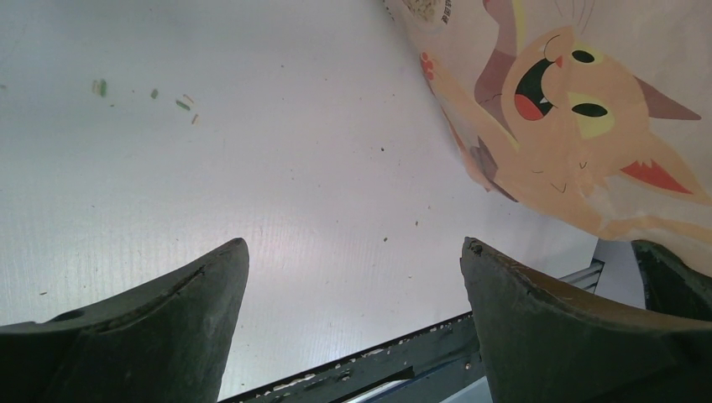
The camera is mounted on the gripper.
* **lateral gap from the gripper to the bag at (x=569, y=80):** 10 cm to the right
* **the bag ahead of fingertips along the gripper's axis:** 7 cm
